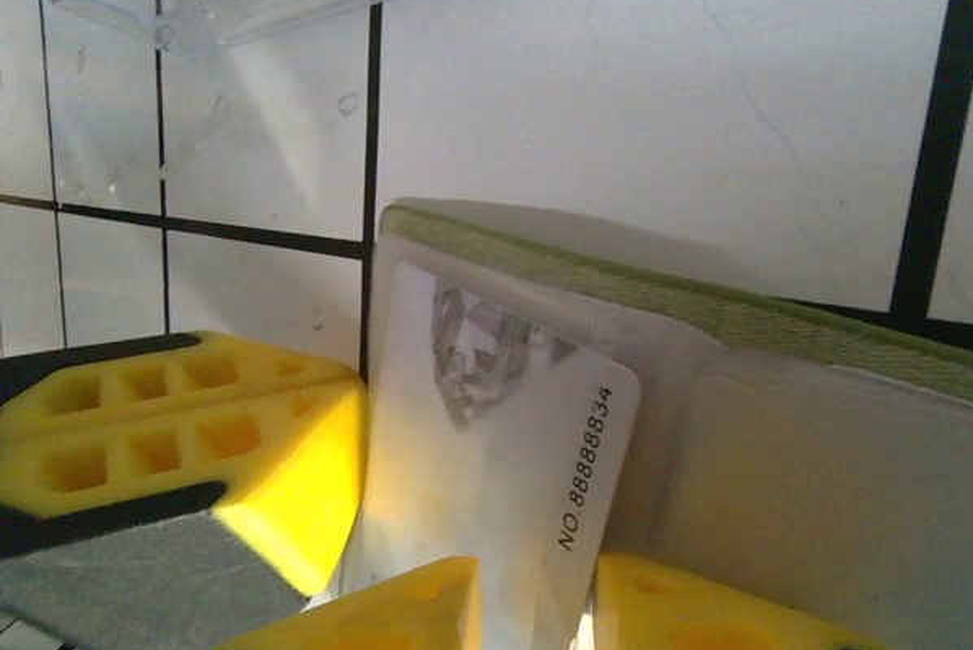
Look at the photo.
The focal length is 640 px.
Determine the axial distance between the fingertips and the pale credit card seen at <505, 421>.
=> 1.8 centimetres
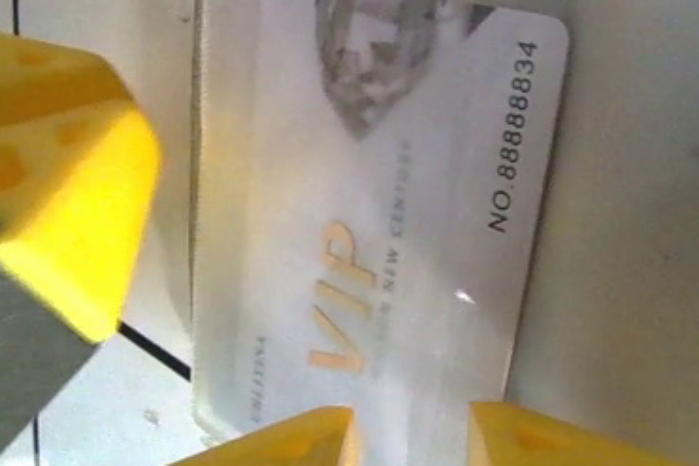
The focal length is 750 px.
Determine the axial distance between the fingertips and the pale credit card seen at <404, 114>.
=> 3.2 centimetres
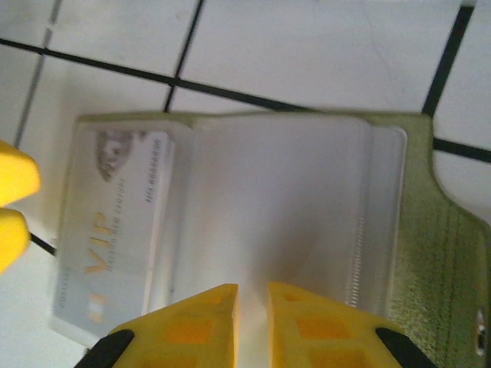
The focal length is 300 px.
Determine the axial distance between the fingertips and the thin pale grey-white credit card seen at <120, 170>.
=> 5.2 centimetres
